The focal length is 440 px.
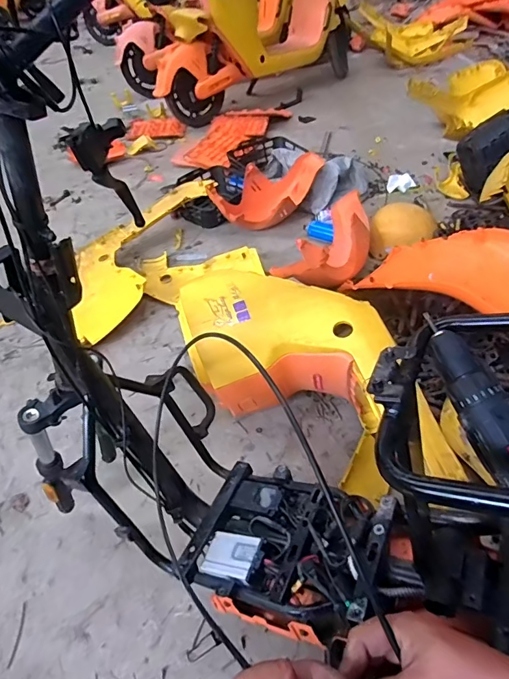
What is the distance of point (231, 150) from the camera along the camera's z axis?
2054 millimetres

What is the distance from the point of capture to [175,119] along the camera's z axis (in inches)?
99.43

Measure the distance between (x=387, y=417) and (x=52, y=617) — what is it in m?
0.826

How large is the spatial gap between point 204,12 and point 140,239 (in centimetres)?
126.9

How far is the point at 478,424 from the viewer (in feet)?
1.291

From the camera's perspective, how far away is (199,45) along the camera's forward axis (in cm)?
221.6

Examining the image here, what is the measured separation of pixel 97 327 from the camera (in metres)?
1.330

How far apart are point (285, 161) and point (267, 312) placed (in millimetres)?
1076

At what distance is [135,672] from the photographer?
0.775m

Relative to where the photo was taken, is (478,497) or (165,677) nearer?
(478,497)

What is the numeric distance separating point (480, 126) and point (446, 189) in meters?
0.272

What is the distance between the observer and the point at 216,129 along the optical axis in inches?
87.54

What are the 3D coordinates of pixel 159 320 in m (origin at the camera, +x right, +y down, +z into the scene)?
(-0.299, -0.058, 1.384)

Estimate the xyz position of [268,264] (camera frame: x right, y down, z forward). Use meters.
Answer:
(0.049, -0.264, 1.547)

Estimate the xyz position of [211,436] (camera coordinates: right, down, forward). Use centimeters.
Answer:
(-11.1, 24.9, 112.7)

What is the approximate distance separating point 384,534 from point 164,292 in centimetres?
110.6

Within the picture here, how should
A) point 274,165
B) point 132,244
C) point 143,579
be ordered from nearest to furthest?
point 143,579
point 132,244
point 274,165

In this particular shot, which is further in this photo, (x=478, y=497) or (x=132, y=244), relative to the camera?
(x=132, y=244)

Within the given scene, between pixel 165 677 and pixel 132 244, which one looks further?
pixel 132 244

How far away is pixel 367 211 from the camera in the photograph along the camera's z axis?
71.46 inches

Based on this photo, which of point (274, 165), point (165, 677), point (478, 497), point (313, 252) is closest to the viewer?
point (478, 497)

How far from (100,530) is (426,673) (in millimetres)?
772

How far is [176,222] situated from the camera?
5.857ft
